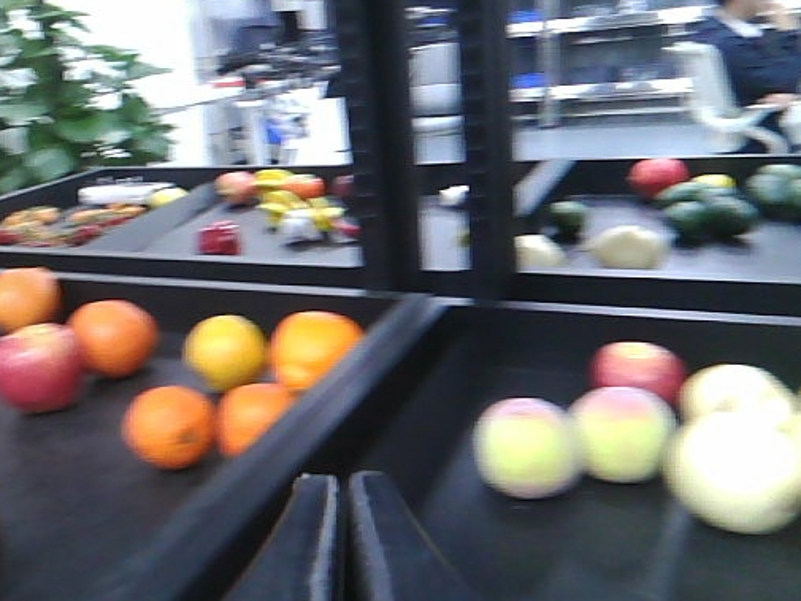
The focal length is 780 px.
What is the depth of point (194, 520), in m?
0.509
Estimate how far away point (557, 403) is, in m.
0.765
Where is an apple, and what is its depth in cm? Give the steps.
Position in the image: (35, 365)
Edge pixels: (28, 327), (42, 411)
Apparent span = √((42 − 28)² + (411 − 327)²) = 85 px
True span ≈ 9.1 cm
Depth = focal length × true span / apparent span = 780 × 9.1 / 85 = 83.5 cm
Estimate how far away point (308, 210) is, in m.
1.431
